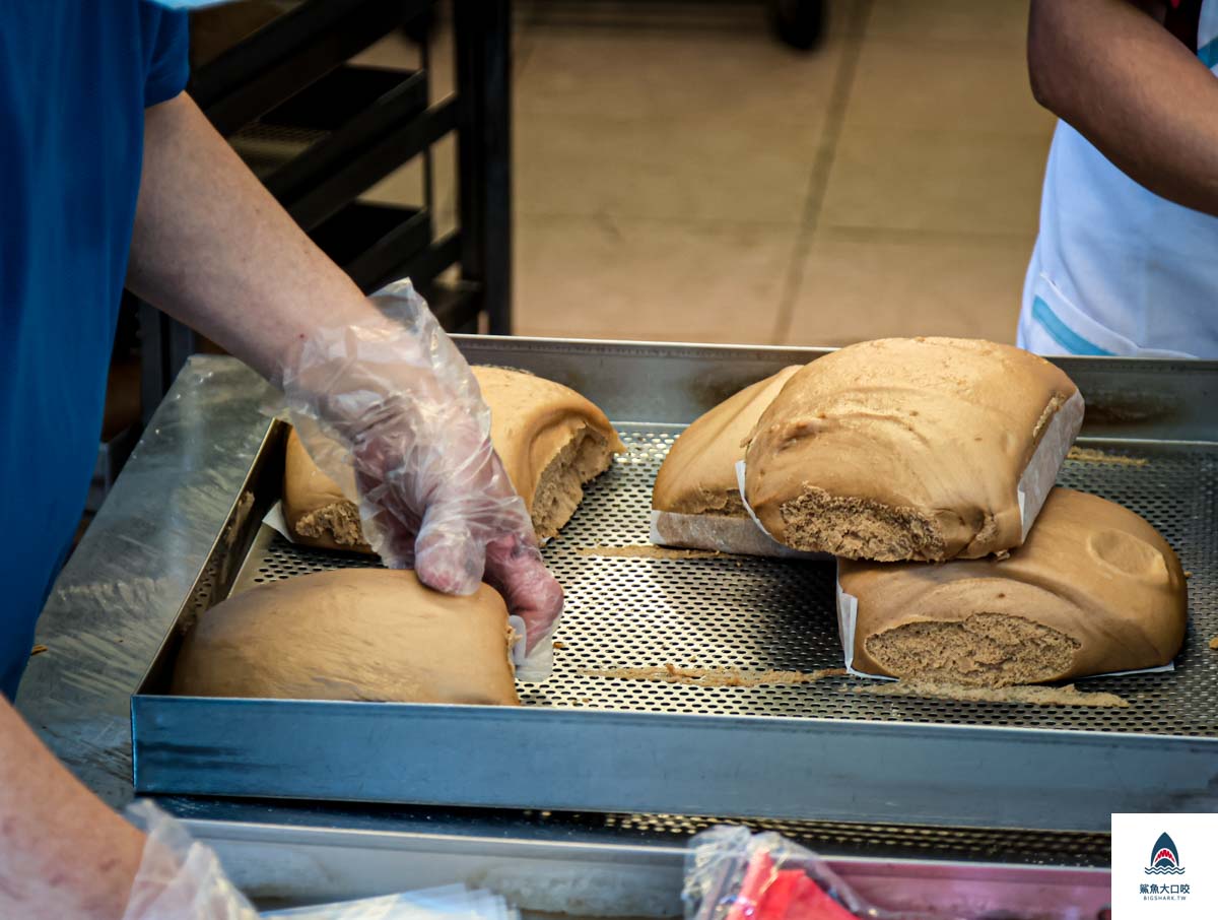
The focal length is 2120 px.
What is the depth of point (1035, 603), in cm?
97.7
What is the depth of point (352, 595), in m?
0.953
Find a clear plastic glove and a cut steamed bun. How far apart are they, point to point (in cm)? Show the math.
Clear plastic glove: at (419, 456), depth ≈ 101.6 cm
Cut steamed bun: at (911, 449), depth ≈ 98.0 cm
Offset across the image ≈ 23.1 cm
Depth offset = 101.6 - 98.0 = 3.6 cm
Straight-line distance = √(offset across the image² + depth offset²) = √(23.1² + 3.6²) = 23.4 cm
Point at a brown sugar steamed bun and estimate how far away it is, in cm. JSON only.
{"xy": [352, 642], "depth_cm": 93.1}
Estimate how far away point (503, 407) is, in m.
1.119
